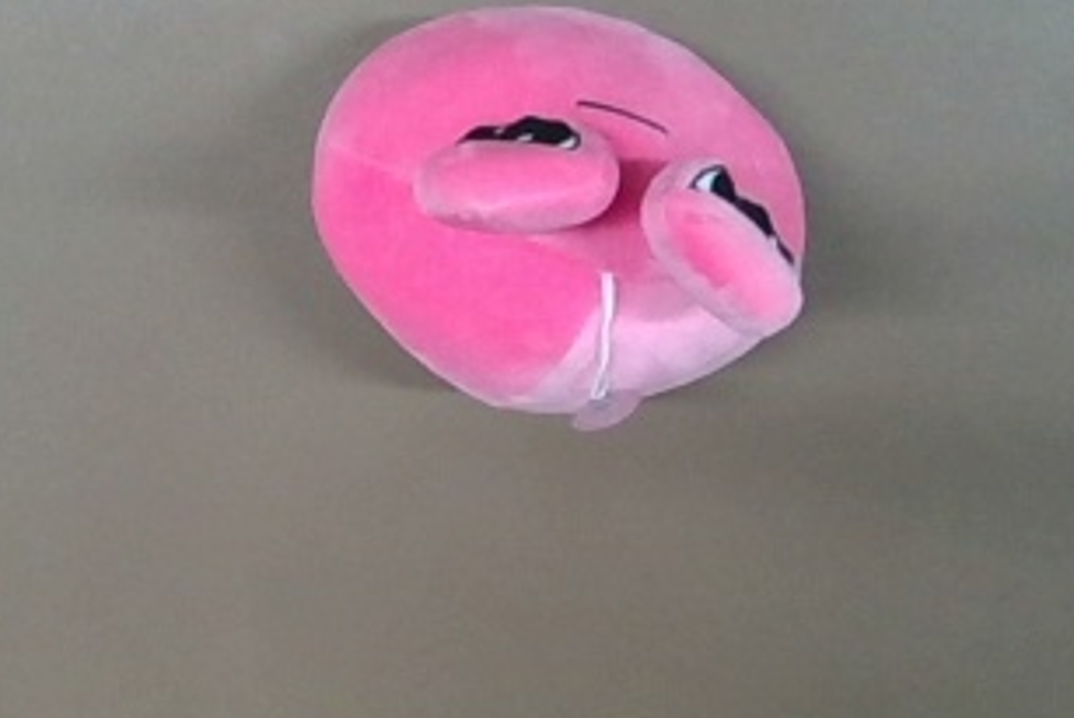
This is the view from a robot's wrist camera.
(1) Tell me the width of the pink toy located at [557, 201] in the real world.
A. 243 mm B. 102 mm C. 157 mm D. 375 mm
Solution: C.
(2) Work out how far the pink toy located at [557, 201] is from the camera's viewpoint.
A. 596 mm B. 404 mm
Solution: B.
